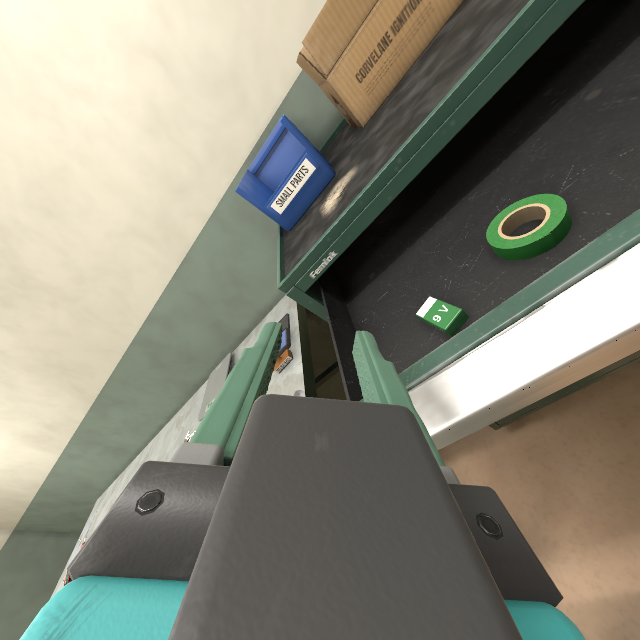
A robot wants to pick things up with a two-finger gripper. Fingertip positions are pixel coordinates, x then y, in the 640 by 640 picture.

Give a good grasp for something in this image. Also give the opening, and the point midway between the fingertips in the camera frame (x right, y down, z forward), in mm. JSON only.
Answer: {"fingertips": [[481, 253], [585, 204]], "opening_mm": 84, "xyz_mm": [205, -87, 250]}

